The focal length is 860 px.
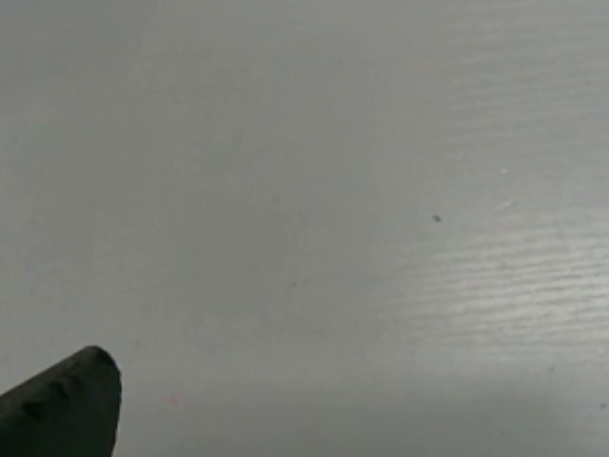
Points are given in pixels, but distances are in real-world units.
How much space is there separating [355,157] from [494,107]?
0.052 meters

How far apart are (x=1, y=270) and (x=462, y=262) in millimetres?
170

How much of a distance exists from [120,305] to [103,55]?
0.096 metres

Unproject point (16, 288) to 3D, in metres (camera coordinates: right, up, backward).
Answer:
(-0.106, -0.022, -0.326)

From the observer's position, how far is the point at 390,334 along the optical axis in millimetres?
293

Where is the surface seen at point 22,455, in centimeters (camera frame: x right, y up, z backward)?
(-3.6, -2.9, -11.2)

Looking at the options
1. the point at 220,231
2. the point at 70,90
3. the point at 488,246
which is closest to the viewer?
the point at 488,246

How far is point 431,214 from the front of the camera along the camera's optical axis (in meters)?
0.296

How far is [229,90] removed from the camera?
0.320 m

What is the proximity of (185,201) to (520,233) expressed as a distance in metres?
0.121

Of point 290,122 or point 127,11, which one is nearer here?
point 290,122

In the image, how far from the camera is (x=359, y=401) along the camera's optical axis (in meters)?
0.292

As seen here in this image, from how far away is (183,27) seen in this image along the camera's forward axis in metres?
0.328

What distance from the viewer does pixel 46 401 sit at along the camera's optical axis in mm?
120

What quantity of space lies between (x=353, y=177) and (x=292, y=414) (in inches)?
3.36

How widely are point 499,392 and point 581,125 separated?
0.316 feet

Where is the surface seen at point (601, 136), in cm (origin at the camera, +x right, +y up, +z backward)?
(10.3, 3.2, -28.8)

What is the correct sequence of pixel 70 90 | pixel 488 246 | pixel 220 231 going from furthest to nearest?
pixel 70 90 > pixel 220 231 > pixel 488 246

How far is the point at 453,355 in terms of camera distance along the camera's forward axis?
28.8 cm

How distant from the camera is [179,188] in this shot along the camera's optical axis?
12.52 inches

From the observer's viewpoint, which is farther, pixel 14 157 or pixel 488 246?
pixel 14 157

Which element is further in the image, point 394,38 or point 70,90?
point 70,90

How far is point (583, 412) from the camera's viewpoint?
0.904ft
